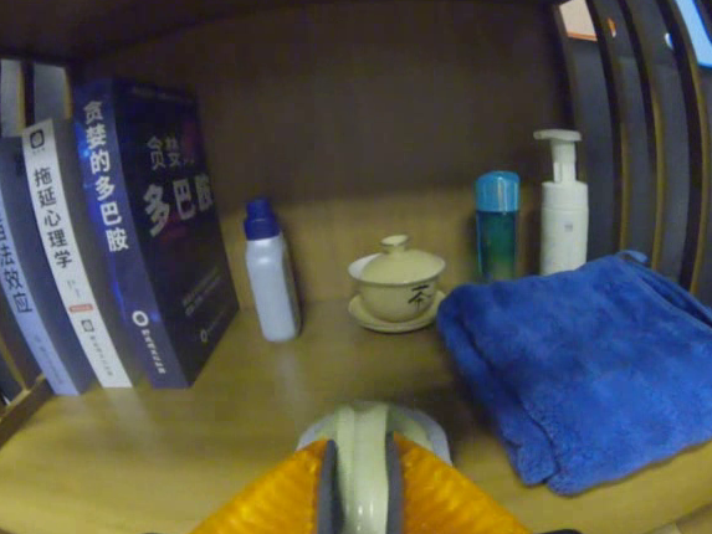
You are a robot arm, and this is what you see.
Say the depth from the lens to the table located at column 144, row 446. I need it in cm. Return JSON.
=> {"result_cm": 21.4}
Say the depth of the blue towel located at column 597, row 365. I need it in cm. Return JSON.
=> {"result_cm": 17.1}
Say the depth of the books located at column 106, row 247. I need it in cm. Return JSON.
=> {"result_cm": 24.4}
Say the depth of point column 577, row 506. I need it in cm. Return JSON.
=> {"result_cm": 13.8}
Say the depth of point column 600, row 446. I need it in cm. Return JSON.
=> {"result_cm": 13.6}
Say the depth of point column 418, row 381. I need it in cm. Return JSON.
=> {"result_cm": 26.4}
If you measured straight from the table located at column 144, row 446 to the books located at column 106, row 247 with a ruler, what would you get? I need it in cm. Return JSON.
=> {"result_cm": 15.6}
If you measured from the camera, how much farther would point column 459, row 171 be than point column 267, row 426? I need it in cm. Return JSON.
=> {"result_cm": 15.6}
